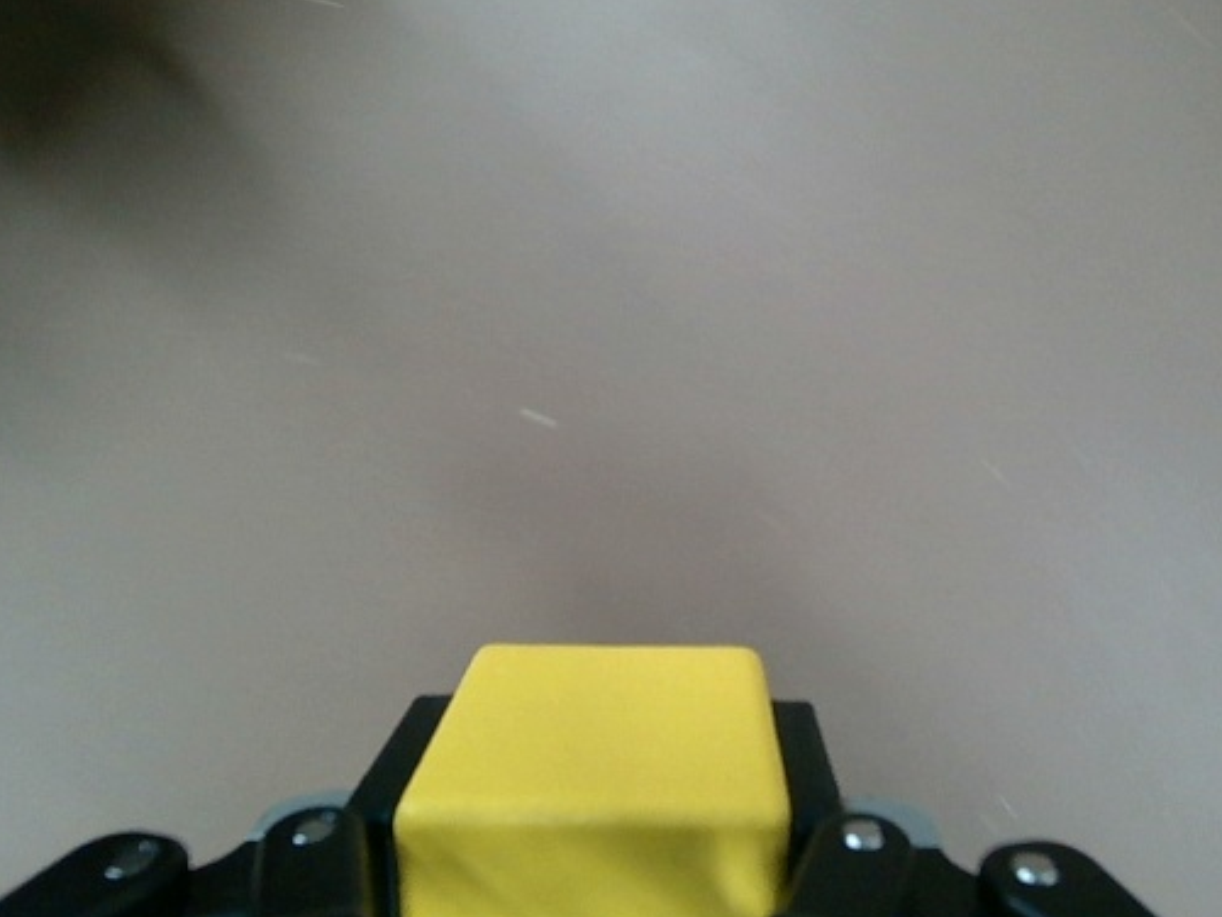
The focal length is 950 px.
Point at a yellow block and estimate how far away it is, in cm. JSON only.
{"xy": [591, 820], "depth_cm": 12.6}
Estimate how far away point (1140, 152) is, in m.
0.372
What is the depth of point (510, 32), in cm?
37.3
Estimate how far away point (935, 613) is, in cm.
40.1
